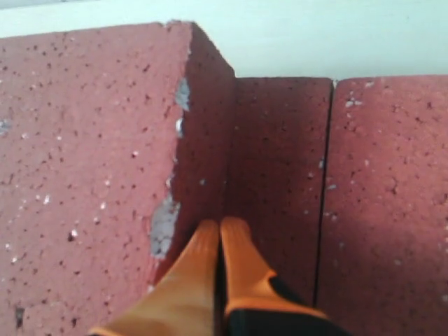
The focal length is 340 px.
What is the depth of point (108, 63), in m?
0.12
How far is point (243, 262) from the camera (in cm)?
8.7
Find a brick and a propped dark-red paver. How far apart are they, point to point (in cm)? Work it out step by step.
Brick: pixel (383, 286), depth ≈ 12.2 cm
Propped dark-red paver: pixel (274, 182), depth ≈ 14.1 cm
Difference in the image plane ≈ 4.9 cm
Depth difference = 14.1 − 12.2 = 1.9 cm
Total distance = √(difference in the image plane² + depth difference²) = √(4.9² + 1.9²) = 5.3 cm
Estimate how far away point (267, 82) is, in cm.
15.0
